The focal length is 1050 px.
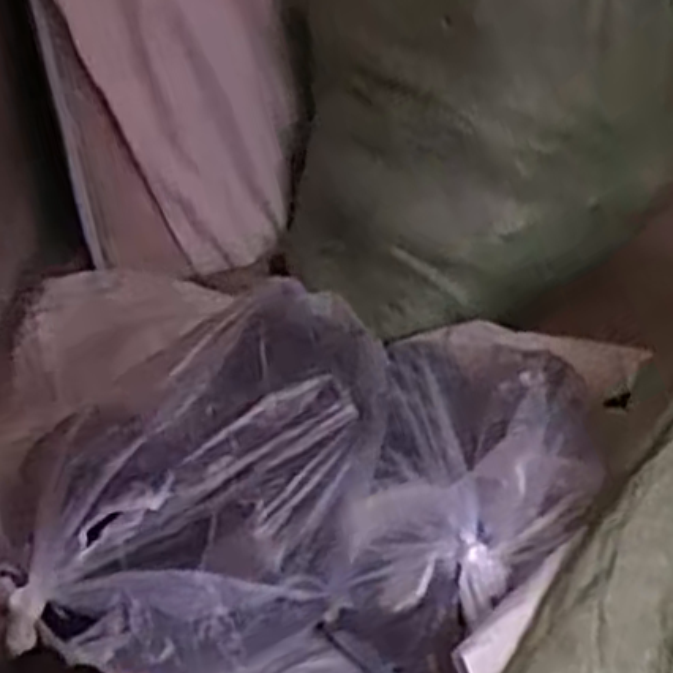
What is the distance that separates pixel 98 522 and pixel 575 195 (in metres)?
0.878

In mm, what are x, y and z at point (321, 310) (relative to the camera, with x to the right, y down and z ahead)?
(-14, -25, 998)

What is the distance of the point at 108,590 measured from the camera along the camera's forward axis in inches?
34.91

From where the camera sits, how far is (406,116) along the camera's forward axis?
134.9 cm

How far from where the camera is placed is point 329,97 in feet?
4.371

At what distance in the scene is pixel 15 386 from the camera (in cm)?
136.5

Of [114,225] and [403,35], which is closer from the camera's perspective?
[403,35]

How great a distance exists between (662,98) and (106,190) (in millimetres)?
780

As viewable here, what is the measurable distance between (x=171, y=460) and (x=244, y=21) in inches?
19.81

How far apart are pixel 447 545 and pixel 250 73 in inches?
24.54

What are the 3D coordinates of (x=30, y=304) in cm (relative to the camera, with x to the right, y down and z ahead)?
(-46.8, -5.0, 159.5)

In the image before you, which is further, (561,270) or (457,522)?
(561,270)

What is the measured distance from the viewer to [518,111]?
4.607 feet

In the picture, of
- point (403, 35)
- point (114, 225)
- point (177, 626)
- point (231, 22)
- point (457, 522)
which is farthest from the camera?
point (114, 225)

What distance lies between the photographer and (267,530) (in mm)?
902

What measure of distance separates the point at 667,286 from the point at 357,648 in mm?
956

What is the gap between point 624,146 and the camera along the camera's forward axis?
1477 mm

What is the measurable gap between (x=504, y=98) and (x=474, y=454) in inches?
21.48

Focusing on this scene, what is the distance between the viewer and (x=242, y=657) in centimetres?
90.9

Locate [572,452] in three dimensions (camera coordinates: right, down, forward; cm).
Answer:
(24.5, 12.0, 110.7)

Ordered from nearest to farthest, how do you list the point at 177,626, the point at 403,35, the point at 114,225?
the point at 177,626
the point at 403,35
the point at 114,225

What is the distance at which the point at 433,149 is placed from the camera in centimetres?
138.6

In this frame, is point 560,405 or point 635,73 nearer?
point 560,405
